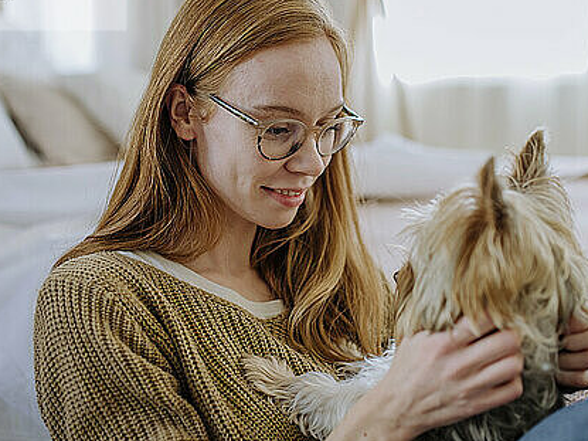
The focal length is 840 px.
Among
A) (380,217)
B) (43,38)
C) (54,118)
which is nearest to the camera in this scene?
(380,217)

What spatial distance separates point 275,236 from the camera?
1267 millimetres

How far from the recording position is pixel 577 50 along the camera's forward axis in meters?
4.61

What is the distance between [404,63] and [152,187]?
3.92 metres

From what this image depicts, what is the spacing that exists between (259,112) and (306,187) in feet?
0.42

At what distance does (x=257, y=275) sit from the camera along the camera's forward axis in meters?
1.23

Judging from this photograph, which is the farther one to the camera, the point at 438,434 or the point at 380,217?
the point at 380,217

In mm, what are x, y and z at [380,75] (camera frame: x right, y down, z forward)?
(506, -847, 4884)

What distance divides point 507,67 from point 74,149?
2926mm

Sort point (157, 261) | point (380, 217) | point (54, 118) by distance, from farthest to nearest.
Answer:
point (54, 118) > point (380, 217) > point (157, 261)

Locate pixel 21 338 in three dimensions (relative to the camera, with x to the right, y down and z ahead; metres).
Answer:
(-0.43, 0.19, 1.35)

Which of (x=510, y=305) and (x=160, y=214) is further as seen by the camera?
(x=160, y=214)

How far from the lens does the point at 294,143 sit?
1.07 meters

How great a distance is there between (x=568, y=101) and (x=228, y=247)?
394 cm

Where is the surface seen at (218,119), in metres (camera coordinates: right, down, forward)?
(-0.10, -0.13, 1.10)

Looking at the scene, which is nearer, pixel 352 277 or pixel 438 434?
pixel 438 434

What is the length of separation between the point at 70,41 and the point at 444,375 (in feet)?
9.70

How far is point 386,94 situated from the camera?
4852mm

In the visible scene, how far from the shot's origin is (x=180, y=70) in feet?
3.64

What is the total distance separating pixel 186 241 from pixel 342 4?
12.9 ft

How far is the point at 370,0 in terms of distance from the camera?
4.52 meters

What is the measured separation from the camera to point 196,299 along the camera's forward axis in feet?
3.53

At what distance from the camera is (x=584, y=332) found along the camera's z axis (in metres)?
0.86
